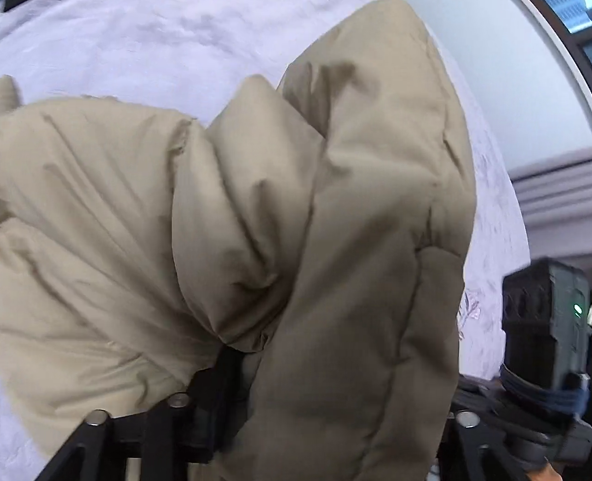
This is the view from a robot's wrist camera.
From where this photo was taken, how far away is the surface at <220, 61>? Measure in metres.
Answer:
About 0.286 m.
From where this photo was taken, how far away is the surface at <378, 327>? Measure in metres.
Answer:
About 0.060 m.
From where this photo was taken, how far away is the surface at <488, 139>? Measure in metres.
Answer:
About 0.604 m.
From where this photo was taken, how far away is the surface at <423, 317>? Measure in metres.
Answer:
About 0.058 m.
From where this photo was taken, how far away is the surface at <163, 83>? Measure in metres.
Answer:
About 0.256 m.
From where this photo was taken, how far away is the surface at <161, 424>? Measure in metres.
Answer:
About 0.058 m.
